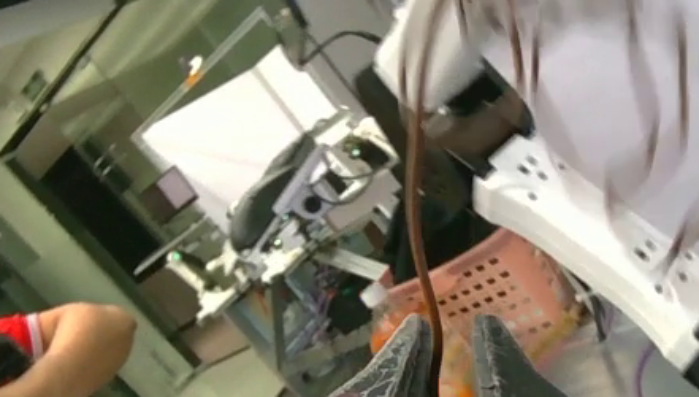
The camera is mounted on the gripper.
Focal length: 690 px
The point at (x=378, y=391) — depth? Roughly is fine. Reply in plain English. The range from the camera to the point at (x=378, y=391) is 10 centimetres.
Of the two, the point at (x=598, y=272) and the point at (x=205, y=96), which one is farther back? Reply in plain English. Between the point at (x=598, y=272) and the point at (x=205, y=96), the one lying at greater depth is the point at (x=205, y=96).
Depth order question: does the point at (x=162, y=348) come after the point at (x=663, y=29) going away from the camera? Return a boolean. true
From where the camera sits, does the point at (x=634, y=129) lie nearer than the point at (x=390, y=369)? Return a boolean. false
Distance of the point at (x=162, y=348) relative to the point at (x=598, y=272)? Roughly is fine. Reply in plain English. The point at (x=598, y=272) and the point at (x=162, y=348) are 559 centimetres apart.
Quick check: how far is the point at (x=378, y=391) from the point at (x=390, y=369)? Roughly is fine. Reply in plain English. Going straight from the point at (x=378, y=391) to the point at (x=390, y=369) covers 1 centimetre.
